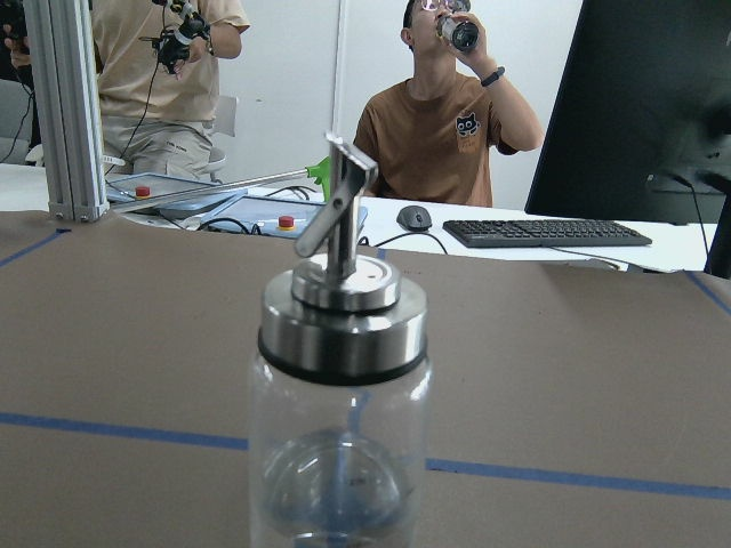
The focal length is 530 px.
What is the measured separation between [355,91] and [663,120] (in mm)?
1872

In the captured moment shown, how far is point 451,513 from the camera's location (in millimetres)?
298

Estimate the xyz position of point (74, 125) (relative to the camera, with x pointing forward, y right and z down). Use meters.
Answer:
(0.641, -0.355, -0.179)

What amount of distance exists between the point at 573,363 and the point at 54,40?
2.164ft

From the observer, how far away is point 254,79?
8.038ft

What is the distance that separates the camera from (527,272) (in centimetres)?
66.4

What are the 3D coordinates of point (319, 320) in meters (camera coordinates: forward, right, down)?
(0.144, -0.013, 0.013)

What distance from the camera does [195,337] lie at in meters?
0.454

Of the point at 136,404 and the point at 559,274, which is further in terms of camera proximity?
the point at 559,274

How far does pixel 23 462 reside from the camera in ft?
1.001

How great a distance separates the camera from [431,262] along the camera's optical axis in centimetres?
67.2

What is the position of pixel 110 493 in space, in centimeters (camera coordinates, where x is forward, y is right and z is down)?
(29.0, -14.1, 12.2)

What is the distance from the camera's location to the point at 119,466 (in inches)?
12.19

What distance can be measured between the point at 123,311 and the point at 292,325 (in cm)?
39.9

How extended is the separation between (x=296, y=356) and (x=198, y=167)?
1.706 metres

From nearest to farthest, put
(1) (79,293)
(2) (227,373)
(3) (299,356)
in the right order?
1. (3) (299,356)
2. (2) (227,373)
3. (1) (79,293)

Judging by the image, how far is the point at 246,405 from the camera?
373mm

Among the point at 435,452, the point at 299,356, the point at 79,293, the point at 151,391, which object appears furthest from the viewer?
the point at 79,293

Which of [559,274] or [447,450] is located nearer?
[447,450]

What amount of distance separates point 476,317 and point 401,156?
113.8 cm

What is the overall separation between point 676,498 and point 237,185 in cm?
97.5

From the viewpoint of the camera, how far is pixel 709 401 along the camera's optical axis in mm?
426

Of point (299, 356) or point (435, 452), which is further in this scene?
point (435, 452)
